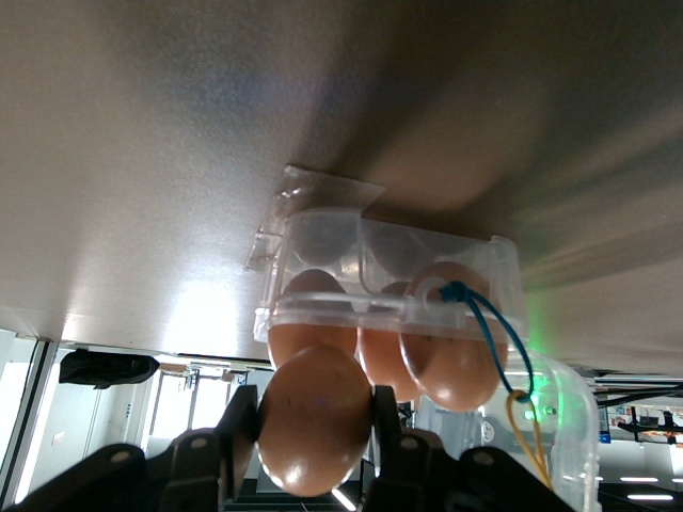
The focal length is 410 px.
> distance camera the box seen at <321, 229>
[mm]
Approximately 144 mm
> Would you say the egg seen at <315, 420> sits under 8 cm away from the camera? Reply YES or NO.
NO
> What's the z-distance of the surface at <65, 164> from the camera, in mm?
Approximately 128 mm
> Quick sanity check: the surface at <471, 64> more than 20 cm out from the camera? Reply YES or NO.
NO
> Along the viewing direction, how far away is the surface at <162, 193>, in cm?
Approximately 14.3 cm
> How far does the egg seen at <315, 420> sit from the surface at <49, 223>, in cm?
Approximately 14.8 cm
